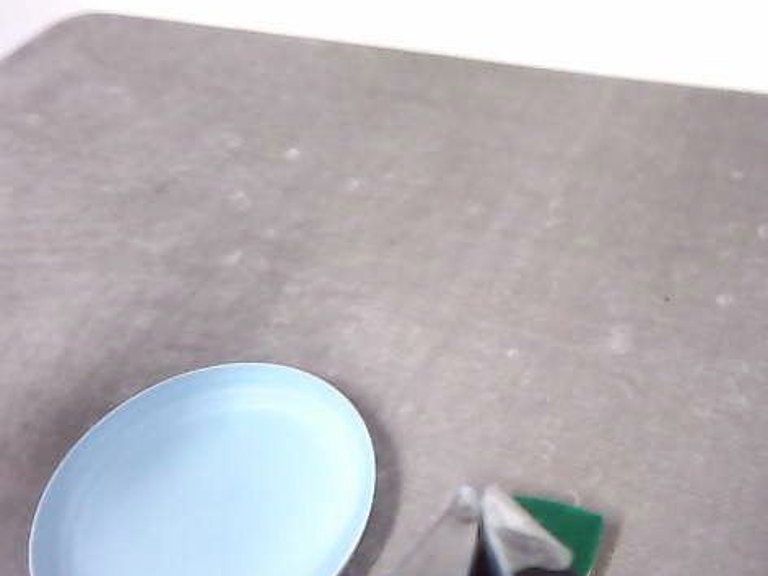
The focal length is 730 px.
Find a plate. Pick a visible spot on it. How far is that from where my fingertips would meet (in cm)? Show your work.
Where the fingertips would meet: pixel (481, 511), depth ≈ 13.4 cm
Plate: pixel (202, 514), depth ≈ 44.6 cm
Forward = object depth - fingertip depth = 44.6 - 13.4 = 31.2 cm
Right of the fingertips ≈ -16.9 cm
Down from the fingertips ≈ 6.2 cm
Straight-line distance = √(forward² + right² + down²) = √(31.2² + (-16.9)² + 6.2²) = 36.0 cm
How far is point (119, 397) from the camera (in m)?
0.519
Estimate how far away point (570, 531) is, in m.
0.391
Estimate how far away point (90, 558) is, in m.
0.430
